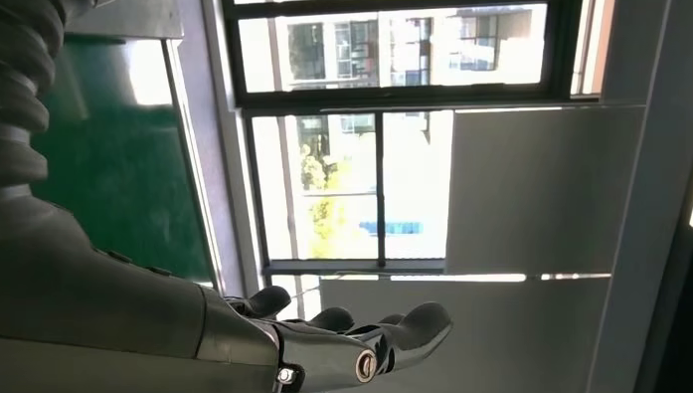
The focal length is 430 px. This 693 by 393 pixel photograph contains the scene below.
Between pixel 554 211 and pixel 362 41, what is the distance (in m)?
1.254

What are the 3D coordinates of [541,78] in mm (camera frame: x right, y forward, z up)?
(927, 2068, 563)

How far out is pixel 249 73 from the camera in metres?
2.275

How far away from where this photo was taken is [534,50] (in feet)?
6.730

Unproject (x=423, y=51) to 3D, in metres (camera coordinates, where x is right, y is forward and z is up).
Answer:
(0.374, 2.126, 0.713)

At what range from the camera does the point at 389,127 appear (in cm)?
223.8

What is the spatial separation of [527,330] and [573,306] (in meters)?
0.254

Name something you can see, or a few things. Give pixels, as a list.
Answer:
- window (382, 151)

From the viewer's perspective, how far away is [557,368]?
2.249 metres

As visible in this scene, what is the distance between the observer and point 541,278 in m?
2.164

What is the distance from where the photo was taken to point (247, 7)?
2158 mm

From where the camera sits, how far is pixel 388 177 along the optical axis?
7.535ft

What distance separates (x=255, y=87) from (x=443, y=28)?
100.7 cm

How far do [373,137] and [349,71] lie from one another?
0.361 m

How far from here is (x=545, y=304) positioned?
85.96 inches
